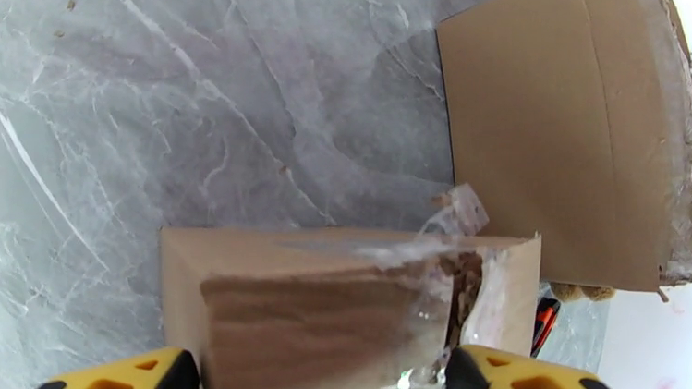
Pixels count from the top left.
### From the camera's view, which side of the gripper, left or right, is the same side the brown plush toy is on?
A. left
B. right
B

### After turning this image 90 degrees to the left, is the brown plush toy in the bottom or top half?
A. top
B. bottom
A

